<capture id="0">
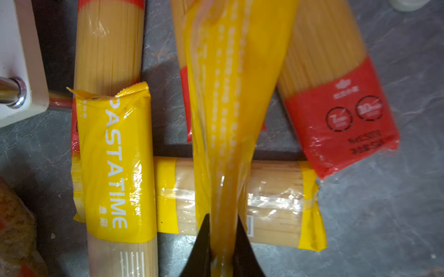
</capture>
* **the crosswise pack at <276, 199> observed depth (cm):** 15.2
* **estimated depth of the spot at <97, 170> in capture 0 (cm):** 15.7
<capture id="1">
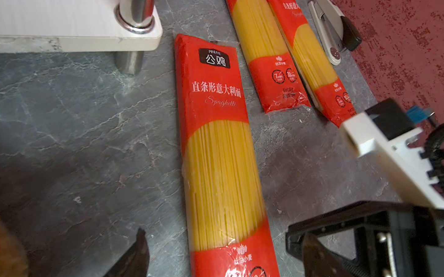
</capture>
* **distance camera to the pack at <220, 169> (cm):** 20.3
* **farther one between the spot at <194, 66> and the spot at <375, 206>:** spot at <194, 66>
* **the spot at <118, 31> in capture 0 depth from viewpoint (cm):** 18.3
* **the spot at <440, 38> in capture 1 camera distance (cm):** 39.9
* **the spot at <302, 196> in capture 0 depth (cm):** 14.8
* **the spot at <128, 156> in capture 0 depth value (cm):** 14.9
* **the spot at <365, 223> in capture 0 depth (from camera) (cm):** 16.1
